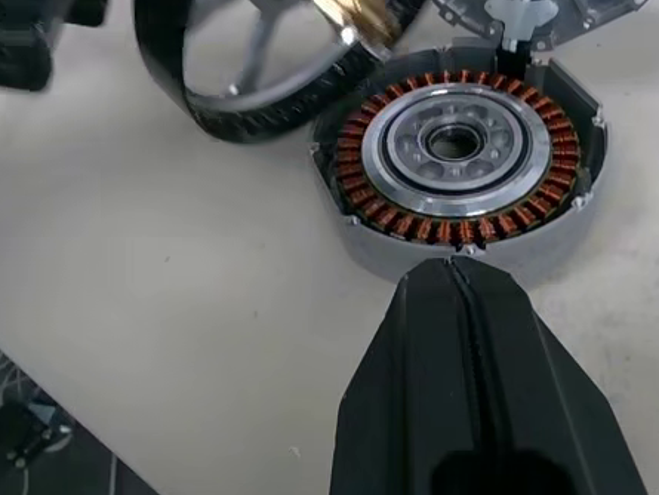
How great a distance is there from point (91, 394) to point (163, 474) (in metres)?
0.037

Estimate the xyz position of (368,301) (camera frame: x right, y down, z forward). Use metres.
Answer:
(0.012, 0.017, 0.187)

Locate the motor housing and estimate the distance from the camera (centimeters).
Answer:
(459, 162), 18.1 centimeters

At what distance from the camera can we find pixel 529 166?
0.175 m

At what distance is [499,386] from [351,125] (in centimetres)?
14.7

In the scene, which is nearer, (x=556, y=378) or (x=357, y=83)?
(x=556, y=378)

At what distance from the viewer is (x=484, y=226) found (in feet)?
0.547

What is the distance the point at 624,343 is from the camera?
0.162m

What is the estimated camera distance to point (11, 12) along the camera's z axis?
0.382 feet

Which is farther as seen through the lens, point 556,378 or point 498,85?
point 498,85

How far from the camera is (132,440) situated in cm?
17.6

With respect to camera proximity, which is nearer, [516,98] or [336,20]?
[336,20]

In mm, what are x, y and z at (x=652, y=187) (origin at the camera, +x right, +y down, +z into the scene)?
(110, -20, 190)

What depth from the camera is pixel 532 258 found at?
6.77 inches

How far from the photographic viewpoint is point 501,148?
18.1cm

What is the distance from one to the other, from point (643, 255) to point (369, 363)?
0.449ft

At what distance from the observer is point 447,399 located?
0.210 ft
